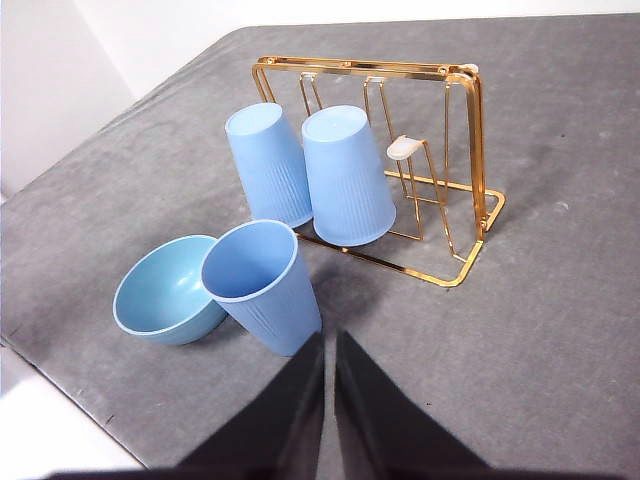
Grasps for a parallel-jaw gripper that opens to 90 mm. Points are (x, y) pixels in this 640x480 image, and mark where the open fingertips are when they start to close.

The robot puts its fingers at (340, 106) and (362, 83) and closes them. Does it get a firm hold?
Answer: Yes

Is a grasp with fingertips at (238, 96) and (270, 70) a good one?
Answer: No

